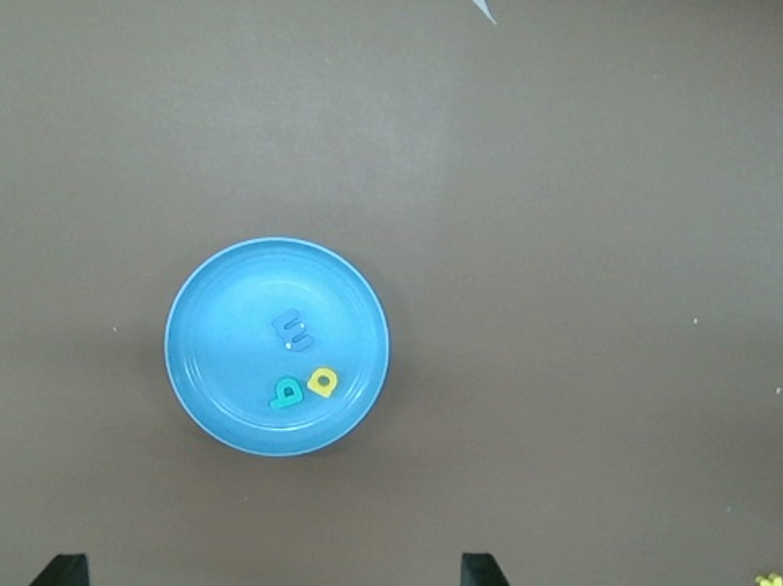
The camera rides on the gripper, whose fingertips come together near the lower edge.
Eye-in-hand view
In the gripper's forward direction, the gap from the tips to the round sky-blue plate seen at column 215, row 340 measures four hundred twelve millimetres.
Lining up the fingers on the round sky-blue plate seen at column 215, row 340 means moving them eighty-three millimetres to the left and seventeen millimetres up.
